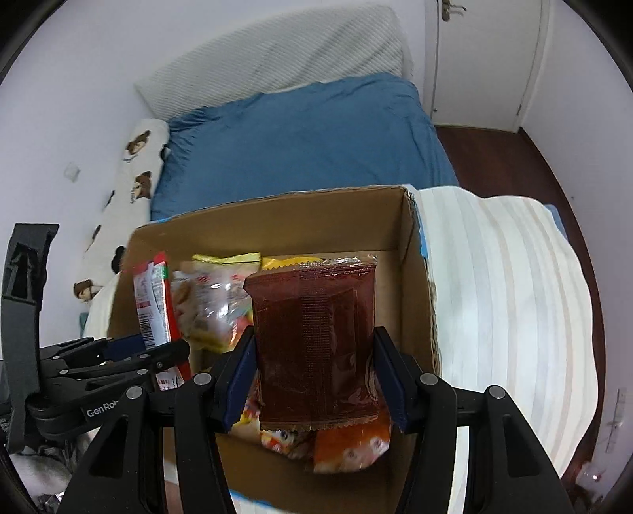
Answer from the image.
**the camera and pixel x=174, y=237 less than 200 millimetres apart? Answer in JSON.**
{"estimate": false}

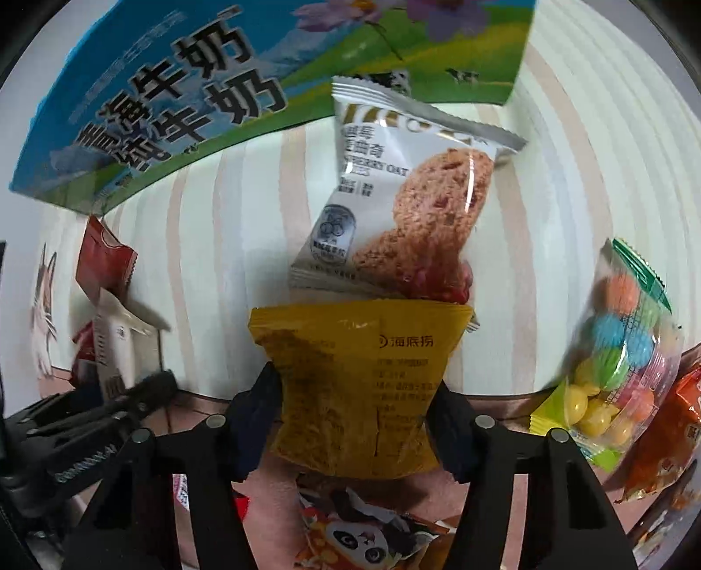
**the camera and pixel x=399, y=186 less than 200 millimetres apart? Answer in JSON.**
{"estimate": true}

